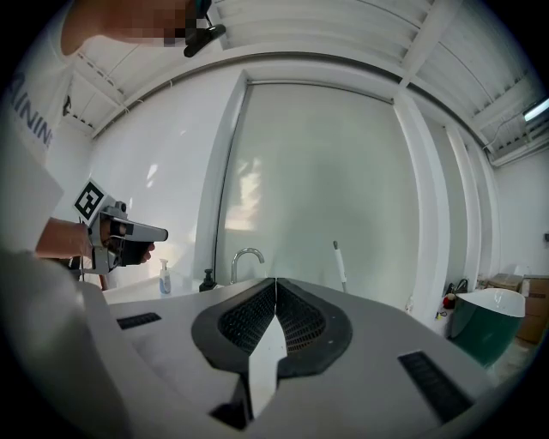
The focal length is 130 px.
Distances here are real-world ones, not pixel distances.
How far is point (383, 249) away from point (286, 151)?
They're about 96.2 centimetres apart.
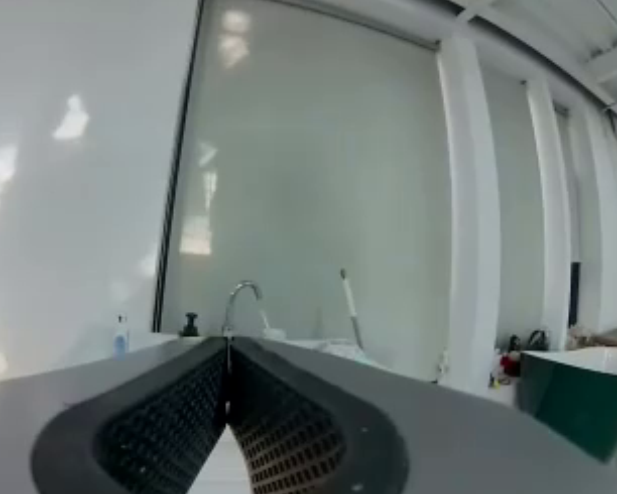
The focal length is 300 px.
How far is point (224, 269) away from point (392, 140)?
They're about 112.3 centimetres apart.
